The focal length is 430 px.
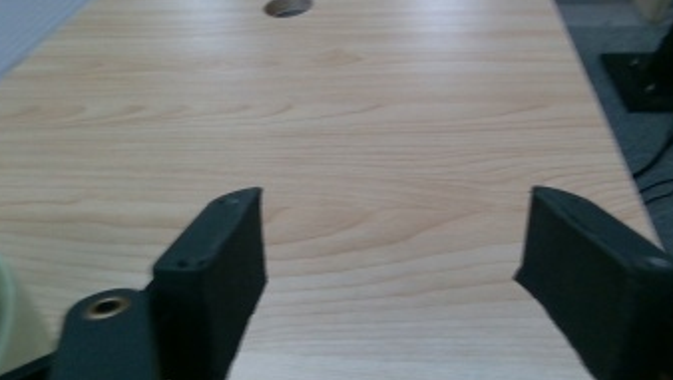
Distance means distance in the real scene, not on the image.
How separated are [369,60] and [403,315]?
222 millimetres

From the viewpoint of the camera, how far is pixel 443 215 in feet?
0.79

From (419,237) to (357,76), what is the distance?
6.28 inches

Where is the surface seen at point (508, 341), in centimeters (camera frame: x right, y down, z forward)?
(7.8, 6.8, 18.9)

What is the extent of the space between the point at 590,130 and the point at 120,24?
0.44m

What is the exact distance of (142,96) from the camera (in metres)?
0.35

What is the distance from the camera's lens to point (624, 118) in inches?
47.66

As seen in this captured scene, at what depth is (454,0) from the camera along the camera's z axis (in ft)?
1.33

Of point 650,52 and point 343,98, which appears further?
point 650,52

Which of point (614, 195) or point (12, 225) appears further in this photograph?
point (12, 225)

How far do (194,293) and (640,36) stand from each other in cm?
187.9

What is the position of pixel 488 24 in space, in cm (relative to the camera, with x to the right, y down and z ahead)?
(13.3, -14.4, 37.0)

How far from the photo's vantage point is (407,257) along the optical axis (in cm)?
22.5

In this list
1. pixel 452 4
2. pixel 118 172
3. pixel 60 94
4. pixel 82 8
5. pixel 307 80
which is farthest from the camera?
pixel 82 8

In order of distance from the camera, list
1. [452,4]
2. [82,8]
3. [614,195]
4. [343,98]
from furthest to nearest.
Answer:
[82,8], [452,4], [343,98], [614,195]

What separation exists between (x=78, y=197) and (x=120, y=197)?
2.9 cm

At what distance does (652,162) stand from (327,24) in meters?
1.09

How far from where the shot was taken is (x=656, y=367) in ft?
0.22

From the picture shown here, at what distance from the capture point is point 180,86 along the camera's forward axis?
0.36m

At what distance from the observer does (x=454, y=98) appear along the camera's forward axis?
0.31m

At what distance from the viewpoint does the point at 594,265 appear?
7.3 centimetres

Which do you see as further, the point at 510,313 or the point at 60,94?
the point at 60,94

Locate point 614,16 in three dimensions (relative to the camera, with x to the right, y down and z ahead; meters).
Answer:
(1.063, -0.662, 1.590)
